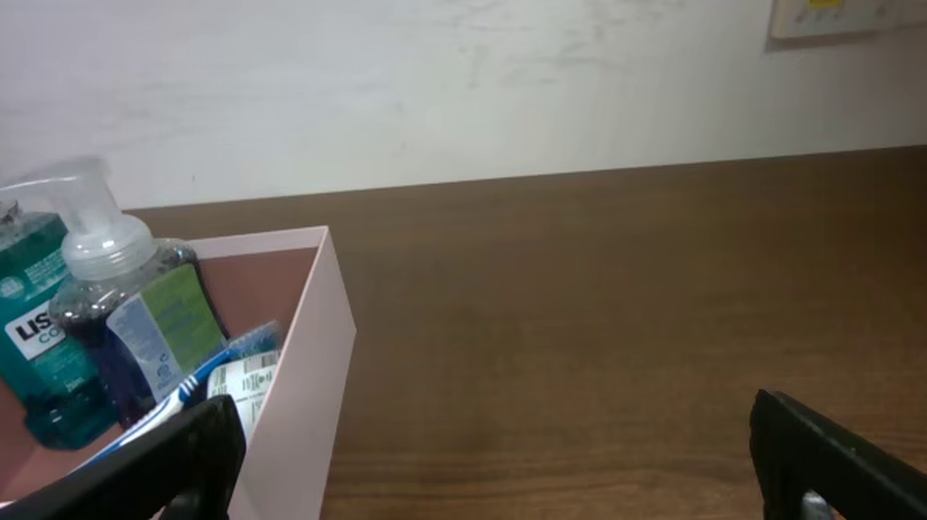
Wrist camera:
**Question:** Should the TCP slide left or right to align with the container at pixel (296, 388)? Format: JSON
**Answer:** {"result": "left"}

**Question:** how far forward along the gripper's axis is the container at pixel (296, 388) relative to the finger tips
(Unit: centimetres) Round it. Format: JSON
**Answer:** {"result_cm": 12}

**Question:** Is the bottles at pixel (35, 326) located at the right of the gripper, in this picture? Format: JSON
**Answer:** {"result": false}

